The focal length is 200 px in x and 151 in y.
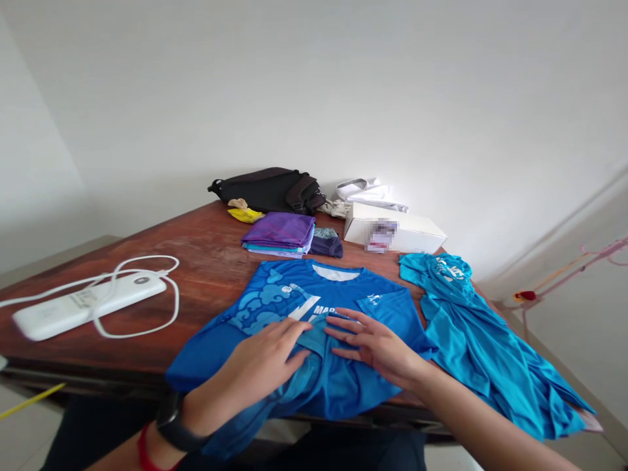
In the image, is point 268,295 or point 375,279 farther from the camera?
point 375,279

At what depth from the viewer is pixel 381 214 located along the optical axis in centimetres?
71.9

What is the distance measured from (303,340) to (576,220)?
1.537 meters

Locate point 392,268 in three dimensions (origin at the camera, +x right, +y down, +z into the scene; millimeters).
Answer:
(243, 134, 599)

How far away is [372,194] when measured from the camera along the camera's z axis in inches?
37.04

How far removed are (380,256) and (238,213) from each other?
527mm

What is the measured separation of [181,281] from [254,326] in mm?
208

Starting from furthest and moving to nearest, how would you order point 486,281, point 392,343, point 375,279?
point 486,281
point 375,279
point 392,343

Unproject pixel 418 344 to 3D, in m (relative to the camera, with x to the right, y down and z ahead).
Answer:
(0.199, 0.273, 0.369)

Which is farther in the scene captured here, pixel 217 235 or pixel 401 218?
pixel 401 218

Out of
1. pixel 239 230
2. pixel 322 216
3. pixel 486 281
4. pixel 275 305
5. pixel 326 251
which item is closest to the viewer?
pixel 275 305

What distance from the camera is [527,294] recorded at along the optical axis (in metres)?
1.179

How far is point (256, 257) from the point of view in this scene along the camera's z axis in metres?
0.565

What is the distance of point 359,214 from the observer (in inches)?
27.32

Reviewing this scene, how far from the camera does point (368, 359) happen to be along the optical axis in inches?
12.32

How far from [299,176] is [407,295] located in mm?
825

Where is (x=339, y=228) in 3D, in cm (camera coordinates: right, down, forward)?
(11.2, -4.1, 84.3)

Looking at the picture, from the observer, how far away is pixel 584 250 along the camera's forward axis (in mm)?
936

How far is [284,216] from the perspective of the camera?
2.309 feet

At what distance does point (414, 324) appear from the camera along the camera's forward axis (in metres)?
0.413

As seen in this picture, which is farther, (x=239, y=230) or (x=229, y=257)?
(x=239, y=230)

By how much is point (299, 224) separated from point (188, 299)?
1.261ft

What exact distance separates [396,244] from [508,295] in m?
1.472
